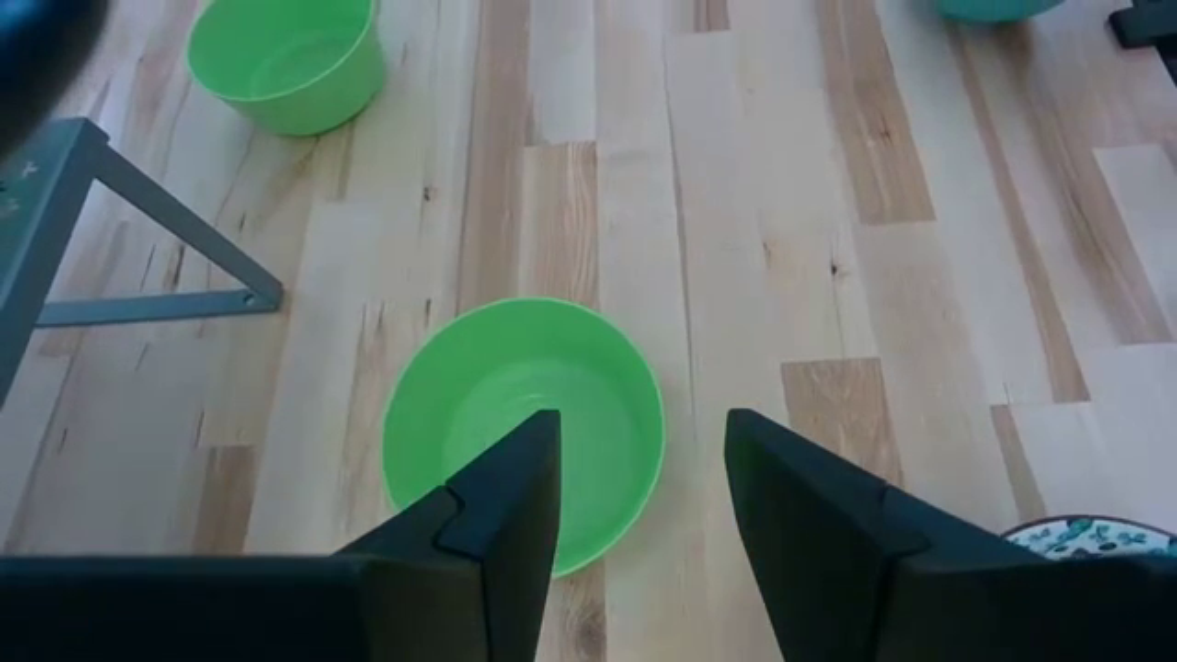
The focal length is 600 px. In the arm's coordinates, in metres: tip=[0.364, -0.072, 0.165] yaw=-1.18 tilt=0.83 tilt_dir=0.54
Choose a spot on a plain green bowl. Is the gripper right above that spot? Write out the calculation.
Plain green bowl: at (284, 54)
Spot straight below the gripper: (680, 553)
Gap right in the image ≈ -0.250 m
Gap up in the image ≈ 0.329 m
Image right, in the arm's axes = (cos(yaw), sin(yaw)) = (cos(-1.18), sin(-1.18)) = (0.381, -0.925)
Image up, in the arm's axes = (-sin(yaw), cos(yaw)) = (0.925, 0.381)
Move = gap right * image right + gap up * image up = -0.250 * (0.381, -0.925) + 0.329 * (0.925, 0.381) = (0.209, 0.357) m
Target = tip + move = (0.364, -0.072) + (0.209, 0.357) = (0.573, 0.285) m
Length of the move = sqrt(0.209^2 + 0.357^2) = 0.414 m
Lined up (within 0.02 m)? 0.414 >= 0.02, so no
